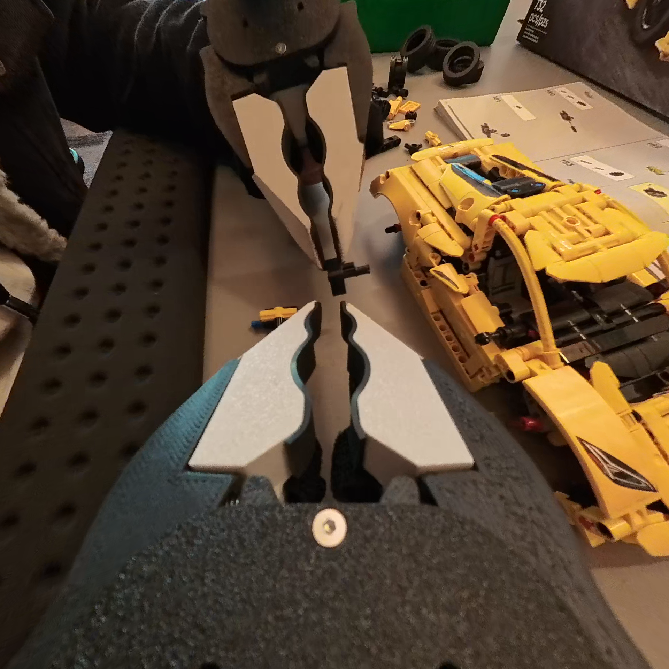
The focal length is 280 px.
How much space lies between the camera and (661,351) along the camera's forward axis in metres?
0.134

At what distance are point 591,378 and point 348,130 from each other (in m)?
0.171

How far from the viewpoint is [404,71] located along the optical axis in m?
0.340

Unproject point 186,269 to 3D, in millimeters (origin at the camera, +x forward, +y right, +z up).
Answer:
(203, -107, 47)

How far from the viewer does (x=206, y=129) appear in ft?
0.888

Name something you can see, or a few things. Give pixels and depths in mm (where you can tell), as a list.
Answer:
- dark perforated mat (108,289): 188 mm
- green box (427,25)

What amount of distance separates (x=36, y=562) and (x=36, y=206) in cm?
25.4

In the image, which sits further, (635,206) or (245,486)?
(635,206)

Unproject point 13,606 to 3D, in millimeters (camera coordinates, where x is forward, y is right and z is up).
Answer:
(111, -127, -108)

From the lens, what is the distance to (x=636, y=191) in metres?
0.227

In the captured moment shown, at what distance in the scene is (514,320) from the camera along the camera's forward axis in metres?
0.162

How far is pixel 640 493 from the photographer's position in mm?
106

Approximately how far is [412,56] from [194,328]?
1.459 feet

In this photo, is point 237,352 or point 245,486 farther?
point 237,352

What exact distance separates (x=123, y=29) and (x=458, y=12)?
16.74 inches

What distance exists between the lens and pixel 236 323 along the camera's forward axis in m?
0.197

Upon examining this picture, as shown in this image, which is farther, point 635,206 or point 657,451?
point 635,206

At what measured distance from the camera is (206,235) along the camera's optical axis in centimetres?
23.5
